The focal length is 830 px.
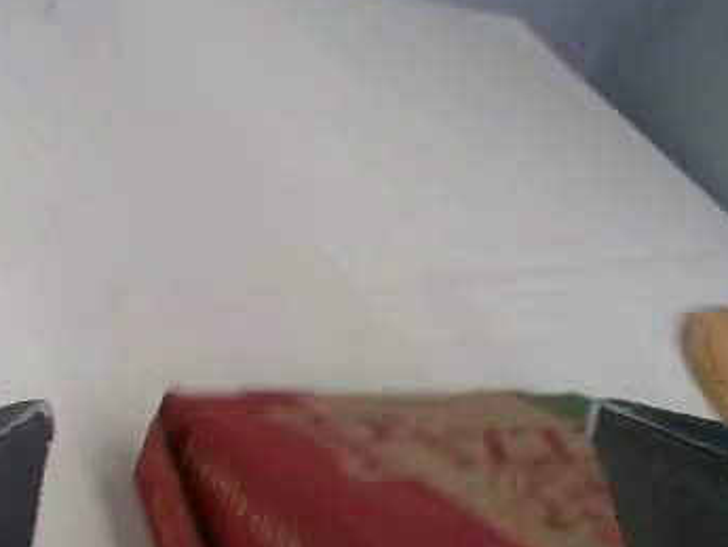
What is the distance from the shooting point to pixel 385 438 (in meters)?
0.260

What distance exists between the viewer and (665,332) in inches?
23.29

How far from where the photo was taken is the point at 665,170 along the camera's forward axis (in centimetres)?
84.0

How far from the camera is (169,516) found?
25.4 centimetres

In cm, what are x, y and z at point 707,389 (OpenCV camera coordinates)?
(21.9, 7.6, 56.0)

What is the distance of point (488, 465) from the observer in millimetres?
257

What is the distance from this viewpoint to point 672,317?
61.4cm

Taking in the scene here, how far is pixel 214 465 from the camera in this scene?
24.9cm

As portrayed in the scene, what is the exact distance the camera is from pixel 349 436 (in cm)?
25.5

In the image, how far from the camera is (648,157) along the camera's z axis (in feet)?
2.759
